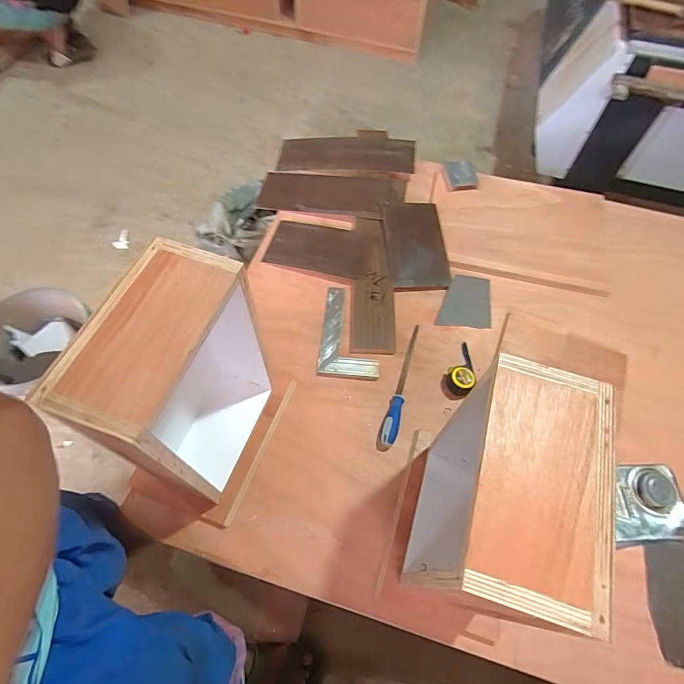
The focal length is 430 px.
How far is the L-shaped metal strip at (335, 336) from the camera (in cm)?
101.7
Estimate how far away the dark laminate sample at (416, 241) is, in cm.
112.5
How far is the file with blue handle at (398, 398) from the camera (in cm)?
94.6
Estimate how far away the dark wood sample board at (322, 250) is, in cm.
114.7
